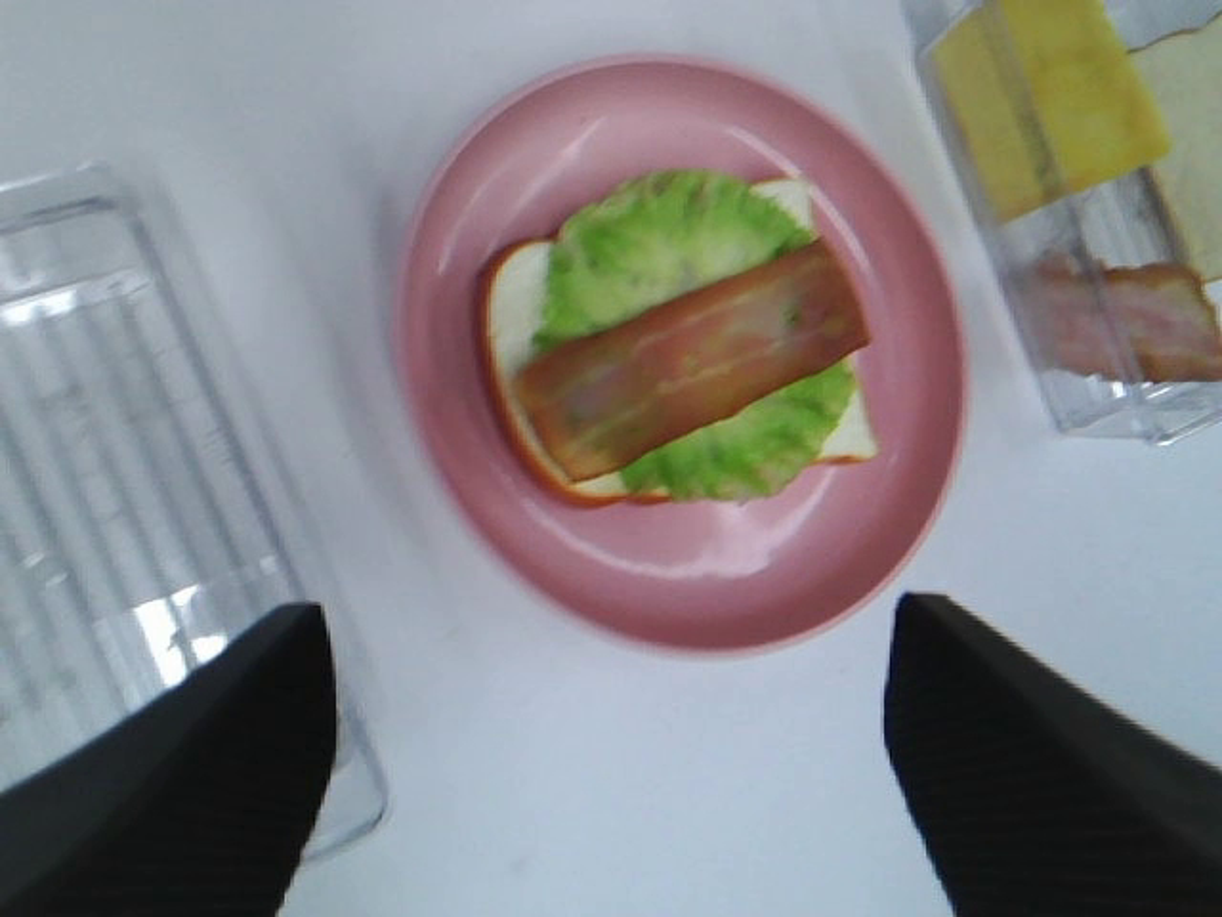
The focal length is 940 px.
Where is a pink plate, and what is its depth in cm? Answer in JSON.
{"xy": [697, 574], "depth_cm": 33.4}
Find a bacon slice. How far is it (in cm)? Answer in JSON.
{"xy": [617, 392], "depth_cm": 30.0}
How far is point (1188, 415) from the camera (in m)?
0.358
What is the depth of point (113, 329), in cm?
28.9
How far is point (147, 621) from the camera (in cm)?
28.7
